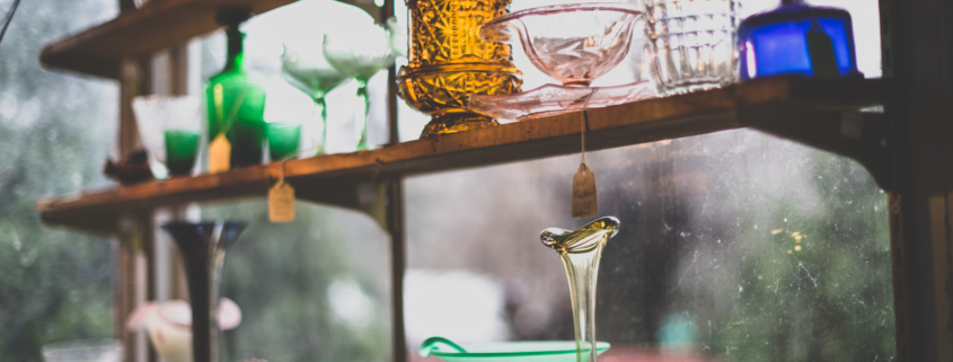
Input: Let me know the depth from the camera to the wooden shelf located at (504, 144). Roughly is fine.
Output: About 116 centimeters
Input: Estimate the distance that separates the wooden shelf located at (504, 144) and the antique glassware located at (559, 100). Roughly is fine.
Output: About 7 centimeters
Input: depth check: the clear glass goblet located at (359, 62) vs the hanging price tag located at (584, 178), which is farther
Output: The clear glass goblet
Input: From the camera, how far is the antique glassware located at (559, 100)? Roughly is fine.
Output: About 113 centimeters
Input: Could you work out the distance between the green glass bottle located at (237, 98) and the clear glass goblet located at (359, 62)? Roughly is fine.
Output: About 31 centimeters
